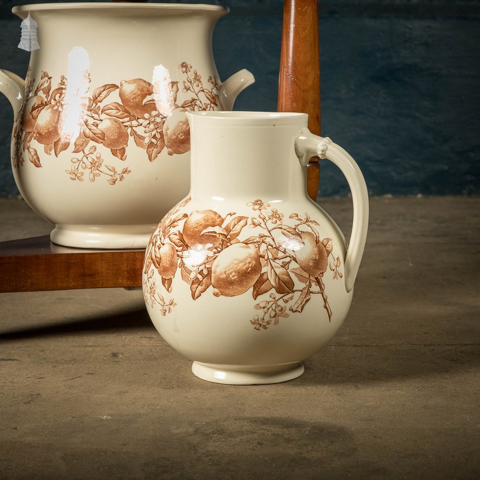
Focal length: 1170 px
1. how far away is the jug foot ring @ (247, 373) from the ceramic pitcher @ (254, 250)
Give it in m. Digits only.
0.15
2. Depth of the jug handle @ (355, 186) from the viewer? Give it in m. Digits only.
1.24
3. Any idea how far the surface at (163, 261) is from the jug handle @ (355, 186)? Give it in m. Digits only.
0.22
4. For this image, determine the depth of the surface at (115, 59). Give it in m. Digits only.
1.39
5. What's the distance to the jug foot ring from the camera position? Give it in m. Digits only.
1.26
